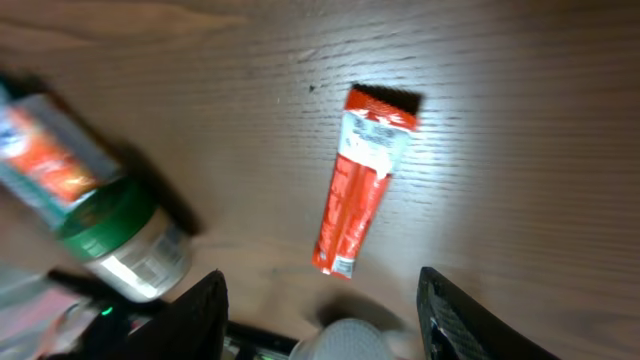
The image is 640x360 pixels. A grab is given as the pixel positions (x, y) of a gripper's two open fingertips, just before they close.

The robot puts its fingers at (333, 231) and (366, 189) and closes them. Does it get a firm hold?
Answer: No

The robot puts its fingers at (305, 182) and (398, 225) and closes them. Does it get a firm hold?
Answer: Yes

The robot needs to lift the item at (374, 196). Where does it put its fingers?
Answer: [[309, 198], [388, 226]]

